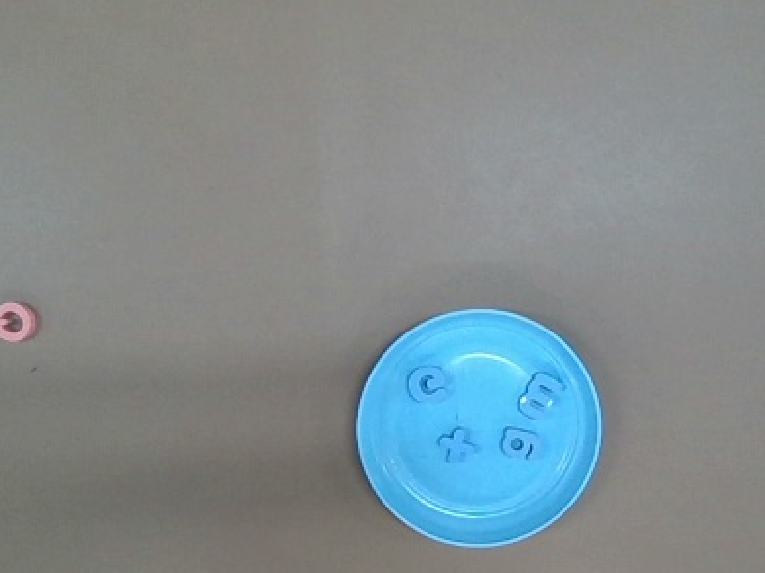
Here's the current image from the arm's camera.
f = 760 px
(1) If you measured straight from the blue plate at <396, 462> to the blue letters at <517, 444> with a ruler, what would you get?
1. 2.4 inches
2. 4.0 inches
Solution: 2
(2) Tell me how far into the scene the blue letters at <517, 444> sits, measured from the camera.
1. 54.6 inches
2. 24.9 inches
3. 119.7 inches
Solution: 2
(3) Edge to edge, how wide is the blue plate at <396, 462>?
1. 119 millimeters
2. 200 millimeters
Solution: 2
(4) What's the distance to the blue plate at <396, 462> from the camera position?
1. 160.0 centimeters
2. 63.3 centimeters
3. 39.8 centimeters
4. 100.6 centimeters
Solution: 2
